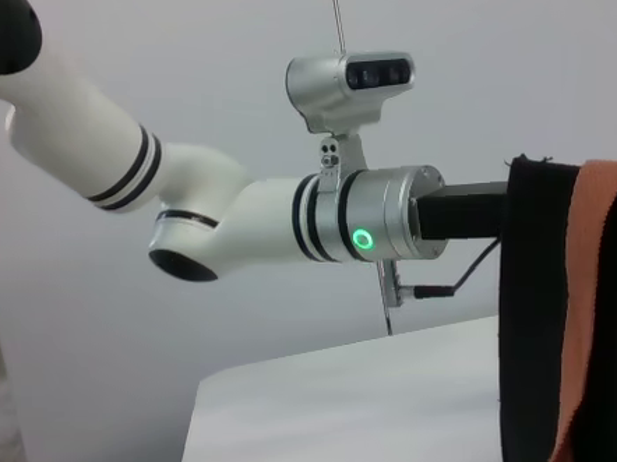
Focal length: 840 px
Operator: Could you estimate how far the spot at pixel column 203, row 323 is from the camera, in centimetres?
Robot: 88.6cm
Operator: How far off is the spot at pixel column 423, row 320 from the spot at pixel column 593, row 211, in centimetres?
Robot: 54.0cm
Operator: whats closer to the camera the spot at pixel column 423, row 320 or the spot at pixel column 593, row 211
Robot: the spot at pixel column 593, row 211
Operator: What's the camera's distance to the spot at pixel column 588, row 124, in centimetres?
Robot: 85.3cm
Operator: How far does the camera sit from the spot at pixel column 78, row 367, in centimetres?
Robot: 89.4cm
